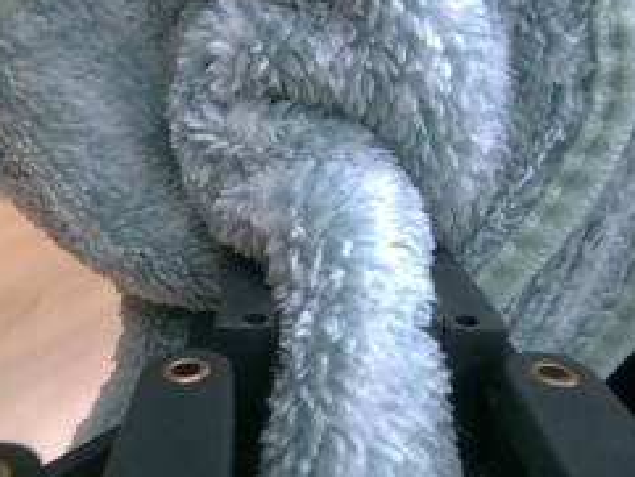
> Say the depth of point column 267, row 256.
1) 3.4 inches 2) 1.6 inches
1) 3.4 inches
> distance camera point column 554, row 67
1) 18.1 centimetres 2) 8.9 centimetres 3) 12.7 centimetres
2) 8.9 centimetres
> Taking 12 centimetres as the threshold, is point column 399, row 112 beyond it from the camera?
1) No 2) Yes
1) No
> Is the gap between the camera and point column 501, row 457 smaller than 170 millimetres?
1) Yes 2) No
1) Yes
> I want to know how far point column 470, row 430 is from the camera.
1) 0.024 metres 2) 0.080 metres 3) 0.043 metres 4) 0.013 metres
2) 0.080 metres
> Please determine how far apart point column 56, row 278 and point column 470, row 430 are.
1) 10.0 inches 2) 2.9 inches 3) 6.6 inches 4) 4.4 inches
1) 10.0 inches
